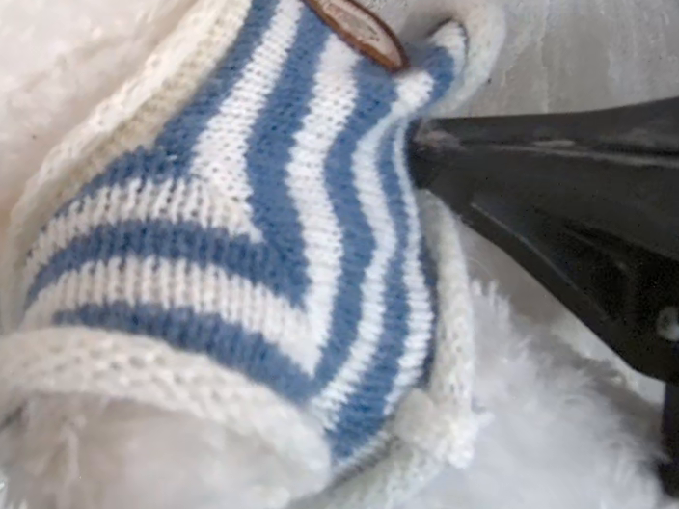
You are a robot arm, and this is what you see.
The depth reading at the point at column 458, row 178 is 6.6 in.
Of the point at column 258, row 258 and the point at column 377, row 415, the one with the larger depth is the point at column 377, row 415.
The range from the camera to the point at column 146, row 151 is 3.6 in.
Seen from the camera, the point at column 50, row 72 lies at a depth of 3.6 in.
